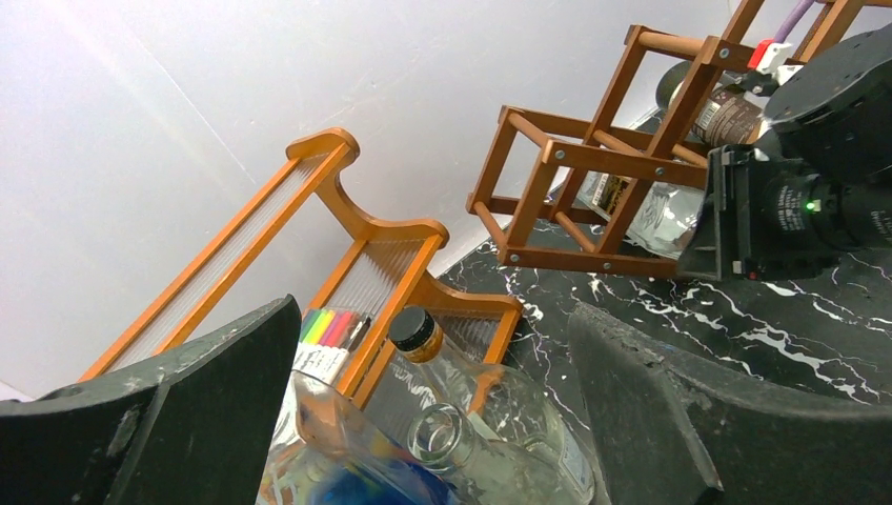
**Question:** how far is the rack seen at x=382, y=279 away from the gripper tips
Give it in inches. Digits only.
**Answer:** 14.7

